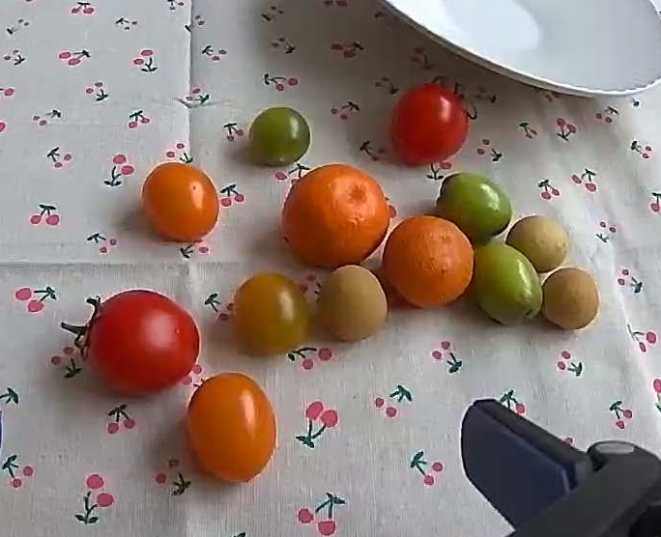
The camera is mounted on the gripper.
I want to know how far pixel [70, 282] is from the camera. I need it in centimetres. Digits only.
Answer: 28.5
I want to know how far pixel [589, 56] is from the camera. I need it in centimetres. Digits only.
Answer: 38.9
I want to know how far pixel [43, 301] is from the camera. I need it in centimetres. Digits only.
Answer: 27.9
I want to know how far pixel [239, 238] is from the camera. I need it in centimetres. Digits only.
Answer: 30.6
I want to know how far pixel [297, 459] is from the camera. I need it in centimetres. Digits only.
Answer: 25.5
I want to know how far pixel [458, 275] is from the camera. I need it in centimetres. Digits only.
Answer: 28.1
